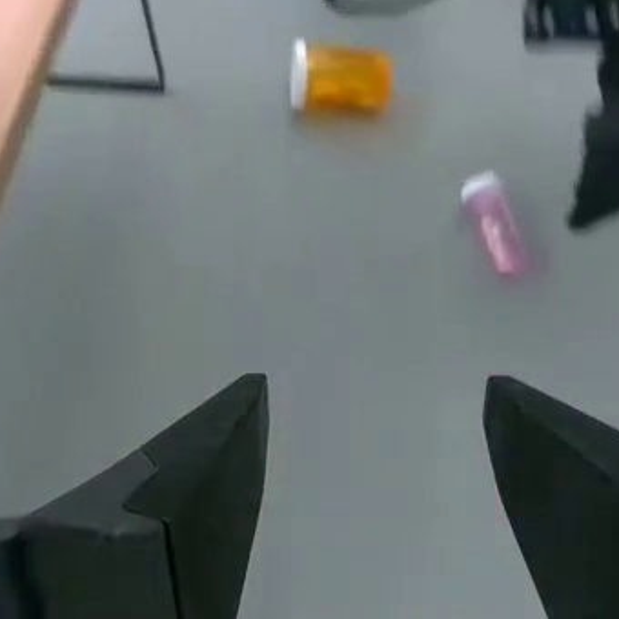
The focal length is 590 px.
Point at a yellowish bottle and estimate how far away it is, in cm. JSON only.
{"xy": [343, 75], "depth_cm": 41.2}
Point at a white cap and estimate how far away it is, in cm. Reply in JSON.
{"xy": [297, 79], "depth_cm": 41.5}
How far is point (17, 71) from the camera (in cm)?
23.6
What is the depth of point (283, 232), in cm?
38.4
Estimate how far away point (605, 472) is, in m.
0.068
